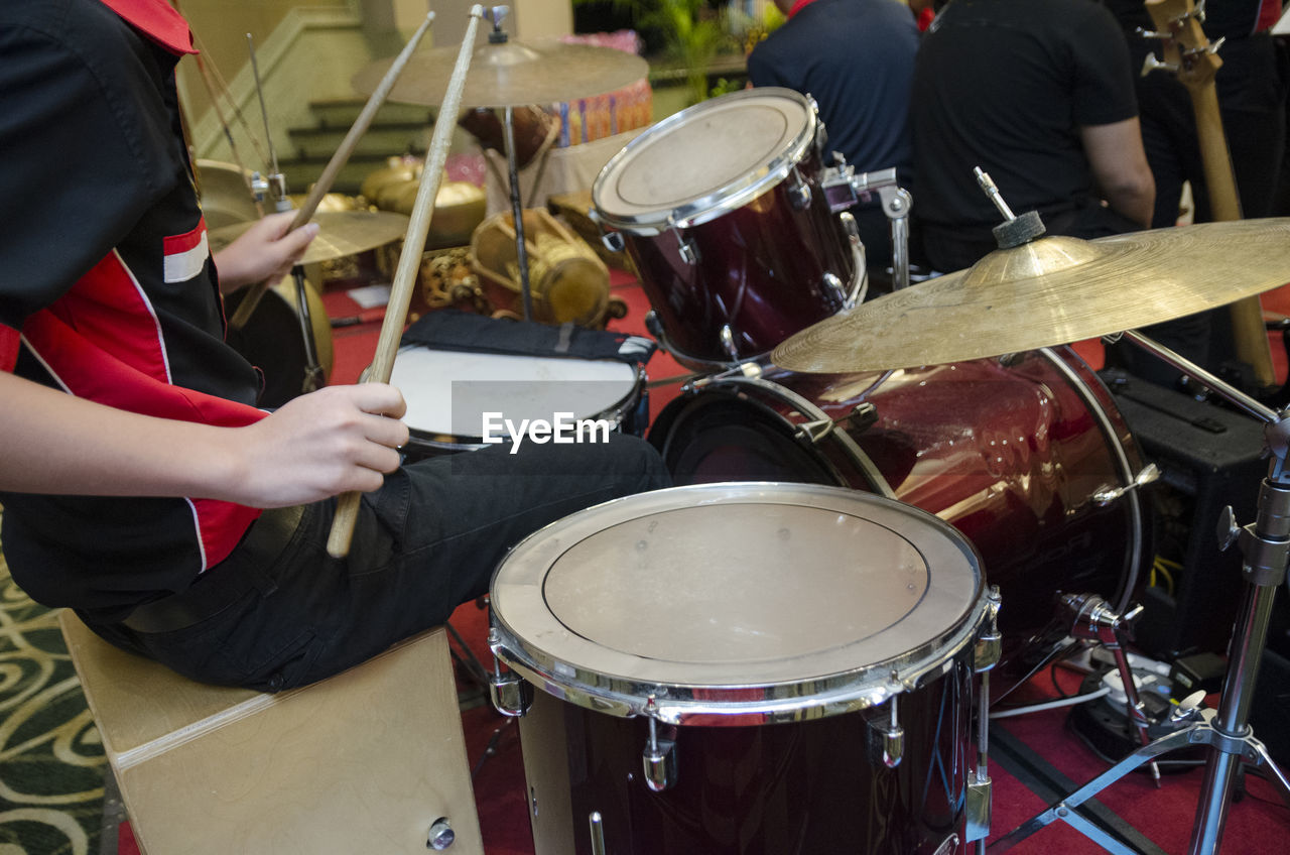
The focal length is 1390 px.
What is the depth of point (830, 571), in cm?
120.7
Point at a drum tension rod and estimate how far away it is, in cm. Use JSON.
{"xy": [658, 753], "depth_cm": 106.4}
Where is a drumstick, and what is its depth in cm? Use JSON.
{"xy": [337, 164], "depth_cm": 136.9}
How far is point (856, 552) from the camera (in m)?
1.230
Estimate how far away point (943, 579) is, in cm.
117.8
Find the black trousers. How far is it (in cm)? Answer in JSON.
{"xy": [381, 564], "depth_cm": 126.3}
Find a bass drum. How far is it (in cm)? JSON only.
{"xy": [947, 460], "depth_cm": 147.2}
